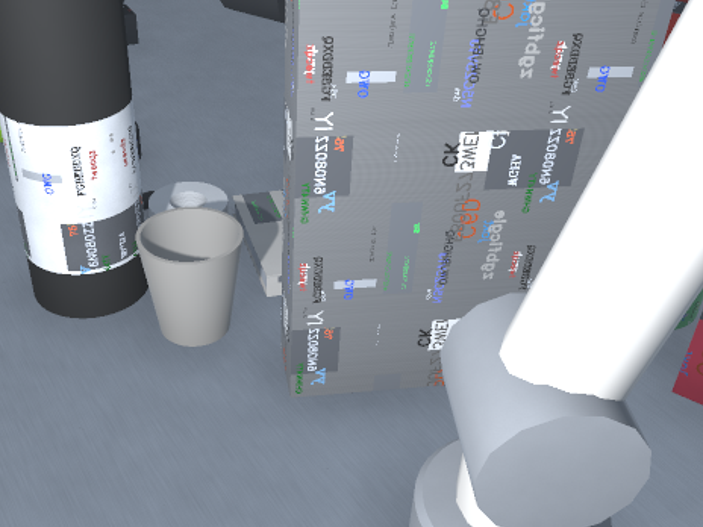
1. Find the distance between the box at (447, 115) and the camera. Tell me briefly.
Its depth is about 18 inches.
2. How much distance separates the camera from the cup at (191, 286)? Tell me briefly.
I'd say 22 inches.
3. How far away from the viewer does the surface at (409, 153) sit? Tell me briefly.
Around 18 inches.
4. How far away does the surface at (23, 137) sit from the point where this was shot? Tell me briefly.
Roughly 21 inches.
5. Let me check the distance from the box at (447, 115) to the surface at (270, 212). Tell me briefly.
Around 11 inches, point to point.
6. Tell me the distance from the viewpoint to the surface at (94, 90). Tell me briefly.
Roughly 20 inches from the viewpoint.
